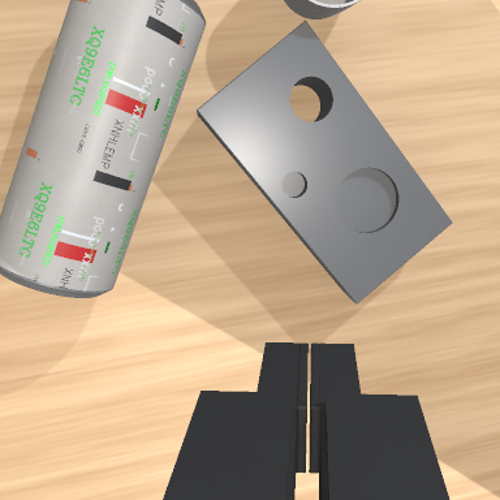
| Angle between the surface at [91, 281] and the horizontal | 47 degrees |
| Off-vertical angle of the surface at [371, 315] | 90 degrees |
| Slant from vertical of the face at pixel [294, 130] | 90 degrees |
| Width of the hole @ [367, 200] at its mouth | 3.2 centimeters |
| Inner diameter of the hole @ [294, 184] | 1.2 centimeters |
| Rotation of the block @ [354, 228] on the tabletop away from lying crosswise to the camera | 50 degrees |
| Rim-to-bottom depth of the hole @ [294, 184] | 0.8 centimeters |
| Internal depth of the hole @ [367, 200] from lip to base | 0.4 centimeters |
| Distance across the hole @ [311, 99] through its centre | 2.0 centimeters |
